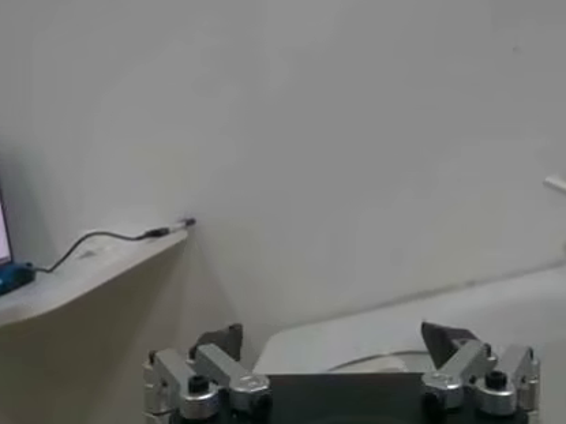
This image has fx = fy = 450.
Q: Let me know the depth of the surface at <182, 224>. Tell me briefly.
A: Approximately 732 millimetres.
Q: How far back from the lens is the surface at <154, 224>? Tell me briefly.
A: 764 millimetres from the camera.
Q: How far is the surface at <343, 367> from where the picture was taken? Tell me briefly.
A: Estimated at 553 millimetres.
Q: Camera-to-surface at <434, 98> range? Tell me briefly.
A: Its depth is about 636 millimetres.
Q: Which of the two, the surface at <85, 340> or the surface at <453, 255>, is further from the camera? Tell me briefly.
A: The surface at <85, 340> is the more distant one.
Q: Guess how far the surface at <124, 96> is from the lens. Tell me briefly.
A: 736 millimetres, roughly.
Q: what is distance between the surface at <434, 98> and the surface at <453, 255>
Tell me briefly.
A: approx 237 millimetres
